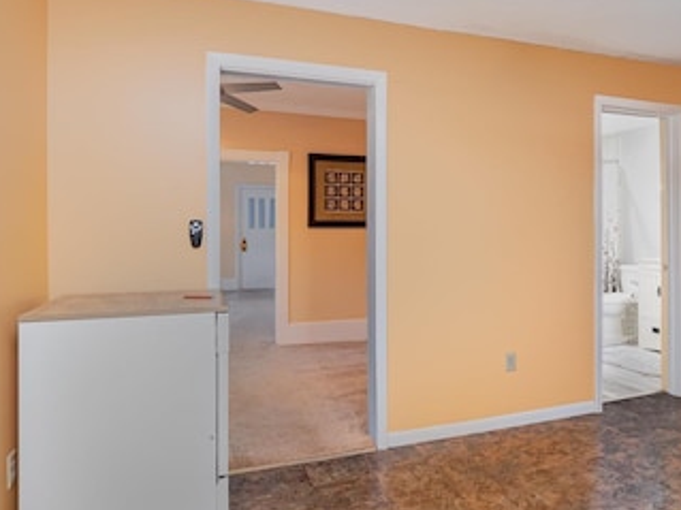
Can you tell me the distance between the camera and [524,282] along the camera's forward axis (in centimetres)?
328

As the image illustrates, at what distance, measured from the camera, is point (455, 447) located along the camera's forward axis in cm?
300

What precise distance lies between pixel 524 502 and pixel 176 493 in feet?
4.76

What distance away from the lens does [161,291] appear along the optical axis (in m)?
2.75

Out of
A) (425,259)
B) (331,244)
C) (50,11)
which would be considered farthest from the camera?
(331,244)

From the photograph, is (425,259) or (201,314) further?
(425,259)

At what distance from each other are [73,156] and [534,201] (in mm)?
2518

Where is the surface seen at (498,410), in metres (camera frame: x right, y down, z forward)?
(1.01, 0.97, 3.23)

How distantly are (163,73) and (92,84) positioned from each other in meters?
0.30

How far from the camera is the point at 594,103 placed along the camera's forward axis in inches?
132

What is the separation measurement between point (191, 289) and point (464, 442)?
5.65 feet

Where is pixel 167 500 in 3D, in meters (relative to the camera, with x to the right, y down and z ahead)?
(-0.61, 0.92, 2.20)

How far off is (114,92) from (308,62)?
937 millimetres

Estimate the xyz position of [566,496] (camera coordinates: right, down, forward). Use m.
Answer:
(1.06, 1.11, 2.35)

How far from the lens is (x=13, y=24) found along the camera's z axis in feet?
7.21

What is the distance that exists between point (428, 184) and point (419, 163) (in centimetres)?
13

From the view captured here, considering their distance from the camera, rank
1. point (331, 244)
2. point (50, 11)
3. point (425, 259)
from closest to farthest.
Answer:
point (50, 11), point (425, 259), point (331, 244)

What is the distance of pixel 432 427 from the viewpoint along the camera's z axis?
3120 mm

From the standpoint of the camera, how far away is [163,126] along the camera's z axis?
2.75m

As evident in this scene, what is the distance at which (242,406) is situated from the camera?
3942 mm

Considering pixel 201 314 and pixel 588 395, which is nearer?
pixel 201 314

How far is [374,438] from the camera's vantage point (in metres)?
3.09
